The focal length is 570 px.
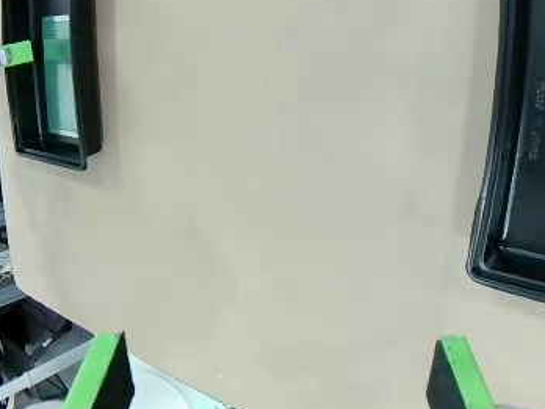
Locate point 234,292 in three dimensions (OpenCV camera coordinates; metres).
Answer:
(-0.031, 0.072, 0.453)

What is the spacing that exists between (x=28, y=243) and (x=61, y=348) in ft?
5.965

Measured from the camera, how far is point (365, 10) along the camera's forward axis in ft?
1.085

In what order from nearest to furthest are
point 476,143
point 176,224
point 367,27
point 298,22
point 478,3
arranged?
point 478,3 → point 476,143 → point 367,27 → point 298,22 → point 176,224

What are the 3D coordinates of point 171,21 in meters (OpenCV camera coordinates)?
(-0.080, -0.145, 0.423)

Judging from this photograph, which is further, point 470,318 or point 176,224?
point 176,224

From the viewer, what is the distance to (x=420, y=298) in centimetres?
35.7

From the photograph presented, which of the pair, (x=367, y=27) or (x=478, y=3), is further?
(x=367, y=27)

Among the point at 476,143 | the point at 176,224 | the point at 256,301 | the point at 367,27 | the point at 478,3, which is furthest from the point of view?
the point at 176,224

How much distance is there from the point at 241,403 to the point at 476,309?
0.796ft

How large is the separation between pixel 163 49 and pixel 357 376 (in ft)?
0.974

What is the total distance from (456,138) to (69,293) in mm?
467

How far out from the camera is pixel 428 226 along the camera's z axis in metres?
0.342

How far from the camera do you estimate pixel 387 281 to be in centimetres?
36.8

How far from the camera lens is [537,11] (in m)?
0.268

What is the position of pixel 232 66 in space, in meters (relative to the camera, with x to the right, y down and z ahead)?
(-0.029, -0.100, 0.399)

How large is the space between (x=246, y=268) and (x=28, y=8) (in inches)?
13.86

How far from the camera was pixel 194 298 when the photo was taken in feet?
1.584

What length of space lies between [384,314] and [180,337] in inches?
8.45

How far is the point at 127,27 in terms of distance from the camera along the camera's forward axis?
45.1cm

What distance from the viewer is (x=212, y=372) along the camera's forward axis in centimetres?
49.5

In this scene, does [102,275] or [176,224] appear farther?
[102,275]

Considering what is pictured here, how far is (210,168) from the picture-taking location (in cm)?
43.6
